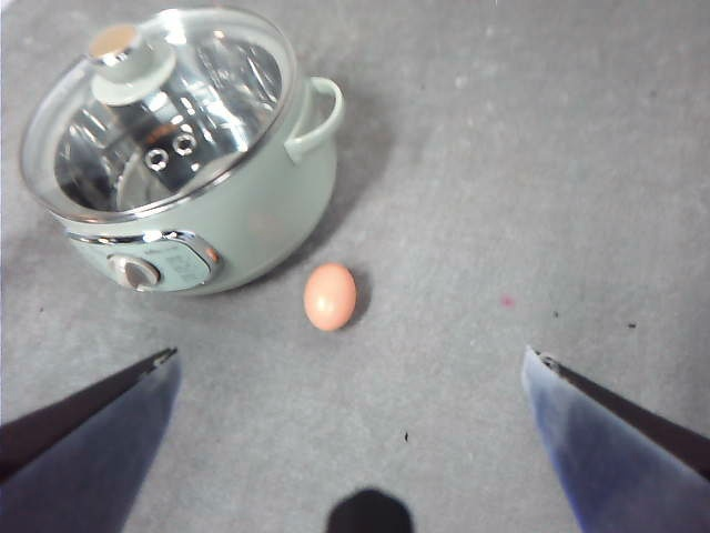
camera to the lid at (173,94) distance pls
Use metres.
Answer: 0.463 m.
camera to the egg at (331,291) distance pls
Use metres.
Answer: 0.398 m.
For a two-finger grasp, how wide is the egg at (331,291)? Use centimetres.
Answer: Around 4.2 cm across.
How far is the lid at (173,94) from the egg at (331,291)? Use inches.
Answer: It comes to 9.5 in.
